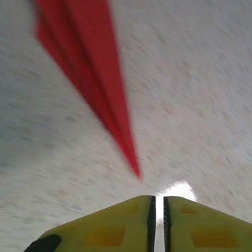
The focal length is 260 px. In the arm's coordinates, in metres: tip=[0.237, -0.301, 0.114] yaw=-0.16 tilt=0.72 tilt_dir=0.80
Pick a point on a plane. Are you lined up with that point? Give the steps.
Plane: at (86, 52)
Where the gripper would land if lowered vertically: (93, 172)
Offset right in the image ≈ -0.010 m
Offset up in the image ≈ 0.086 m
Image right, in the arm's axes = (cos(yaw), sin(yaw)) = (cos(-0.16), sin(-0.16)) = (0.987, -0.159)
Image up, in the arm's axes = (-sin(yaw), cos(yaw)) = (0.159, 0.987)
Move = offset right × image right + offset up × image up = -0.010 × (0.987, -0.159) + 0.086 × (0.159, 0.987) = (0.004, 0.086) m
New position = tip + move = (0.237, -0.301) + (0.004, 0.086) = (0.241, -0.215) m
Distance to move = √(0.004² + 0.086²) = 0.086 m
Lined up (within 0.02 m)? 0.086 ≥ 0.02, so no
